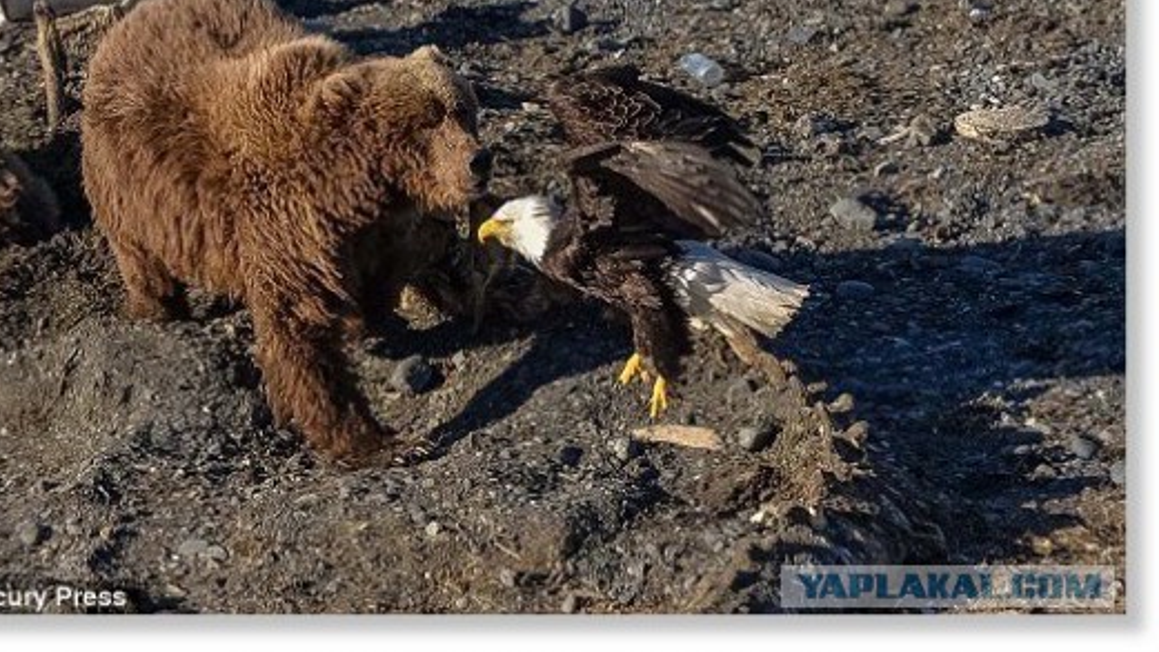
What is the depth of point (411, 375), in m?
8.836
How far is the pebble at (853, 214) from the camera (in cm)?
998.4
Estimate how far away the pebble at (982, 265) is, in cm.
958.6
